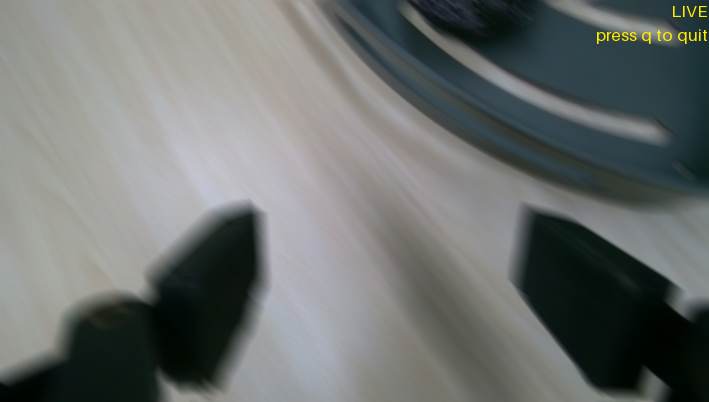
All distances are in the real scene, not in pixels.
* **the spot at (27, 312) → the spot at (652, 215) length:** 11.4 inches
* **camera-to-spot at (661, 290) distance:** 2.3 inches
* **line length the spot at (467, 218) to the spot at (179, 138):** 5.5 inches
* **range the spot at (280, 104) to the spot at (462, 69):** 3.3 inches
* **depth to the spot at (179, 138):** 7.0 inches
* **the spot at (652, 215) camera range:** 5.6 inches
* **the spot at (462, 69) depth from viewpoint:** 6.2 inches
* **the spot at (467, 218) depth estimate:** 6.0 inches
